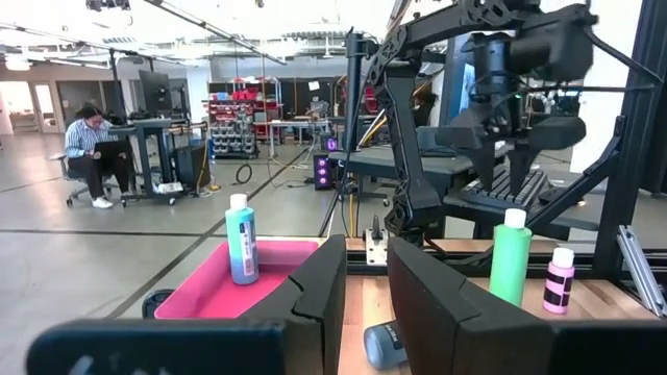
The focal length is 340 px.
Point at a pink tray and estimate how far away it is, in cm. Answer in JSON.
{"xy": [206, 298], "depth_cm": 55.7}
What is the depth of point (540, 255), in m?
0.674
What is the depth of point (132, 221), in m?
3.273
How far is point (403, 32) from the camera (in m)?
0.568
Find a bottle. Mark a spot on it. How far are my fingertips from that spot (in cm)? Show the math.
Where the fingertips would meet: at (367, 249), depth ≈ 11.0 cm
Bottle: at (240, 215), depth ≈ 58.4 cm
Ahead = object depth − fingertip depth = 58.4 − 11.0 = 47.4 cm
Right of the fingertips ≈ -17.7 cm
Down from the fingertips ≈ 2.3 cm
Straight-line distance = √(ahead² + right² + down²) = √(47.4² + (-17.7)² + 2.3²) = 50.6 cm
